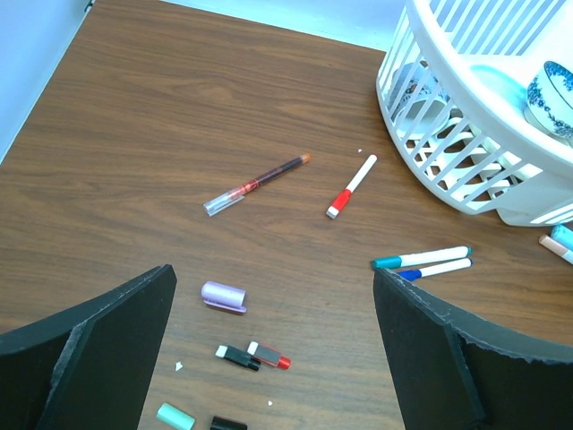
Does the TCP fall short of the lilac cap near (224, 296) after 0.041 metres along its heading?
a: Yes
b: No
a
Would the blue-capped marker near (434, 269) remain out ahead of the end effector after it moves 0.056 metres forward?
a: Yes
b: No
a
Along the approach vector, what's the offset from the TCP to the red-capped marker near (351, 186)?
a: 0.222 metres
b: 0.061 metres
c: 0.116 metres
a
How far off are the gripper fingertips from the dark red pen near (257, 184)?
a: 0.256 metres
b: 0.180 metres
a
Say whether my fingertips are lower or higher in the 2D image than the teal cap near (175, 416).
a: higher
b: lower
a
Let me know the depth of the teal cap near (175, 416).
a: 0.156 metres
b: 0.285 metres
b
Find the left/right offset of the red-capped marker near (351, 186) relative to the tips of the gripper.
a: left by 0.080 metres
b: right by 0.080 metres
b
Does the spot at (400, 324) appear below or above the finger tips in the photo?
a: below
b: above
a
